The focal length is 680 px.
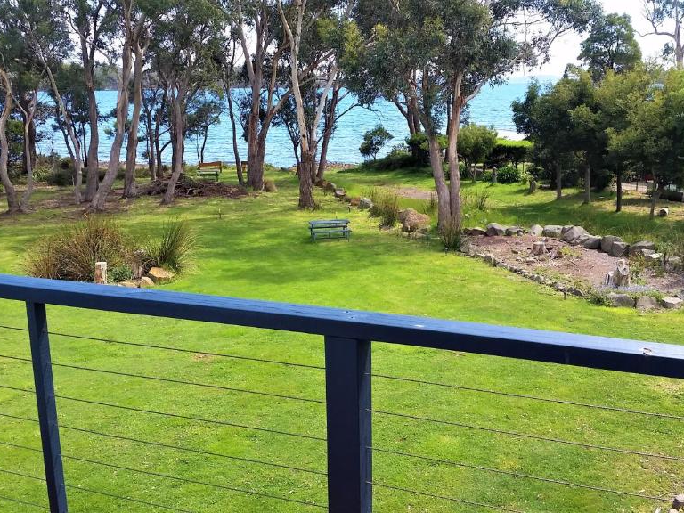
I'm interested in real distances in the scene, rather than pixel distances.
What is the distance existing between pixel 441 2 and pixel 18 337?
9557 millimetres

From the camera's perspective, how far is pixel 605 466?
165 inches

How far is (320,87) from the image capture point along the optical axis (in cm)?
2888

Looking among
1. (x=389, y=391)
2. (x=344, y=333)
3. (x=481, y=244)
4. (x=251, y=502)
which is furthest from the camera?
(x=481, y=244)

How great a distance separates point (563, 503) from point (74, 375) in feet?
13.1

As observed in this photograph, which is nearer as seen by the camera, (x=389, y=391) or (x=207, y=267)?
(x=389, y=391)

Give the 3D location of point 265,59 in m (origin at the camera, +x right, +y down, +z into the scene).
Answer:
(-2.79, -7.24, 25.05)

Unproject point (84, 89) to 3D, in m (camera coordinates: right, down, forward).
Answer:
(-8.45, -5.48, 22.42)

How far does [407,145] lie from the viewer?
32.0m

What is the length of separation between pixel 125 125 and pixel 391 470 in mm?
15850

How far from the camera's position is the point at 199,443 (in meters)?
4.40

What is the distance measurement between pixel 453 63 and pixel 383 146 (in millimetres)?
22090

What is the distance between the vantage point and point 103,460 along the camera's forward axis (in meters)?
4.13

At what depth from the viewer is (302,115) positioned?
63.7 ft

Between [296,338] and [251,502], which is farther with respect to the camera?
[296,338]

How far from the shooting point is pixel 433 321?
124 centimetres

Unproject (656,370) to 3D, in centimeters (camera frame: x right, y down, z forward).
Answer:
(48, 17, 105)

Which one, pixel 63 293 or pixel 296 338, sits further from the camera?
pixel 296 338

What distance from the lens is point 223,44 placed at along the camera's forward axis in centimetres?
2127

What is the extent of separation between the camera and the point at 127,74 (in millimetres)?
16574

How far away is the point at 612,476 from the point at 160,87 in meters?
27.5

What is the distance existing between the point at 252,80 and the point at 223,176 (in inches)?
317

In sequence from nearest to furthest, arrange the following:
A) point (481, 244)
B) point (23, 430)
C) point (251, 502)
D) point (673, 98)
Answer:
1. point (251, 502)
2. point (23, 430)
3. point (481, 244)
4. point (673, 98)
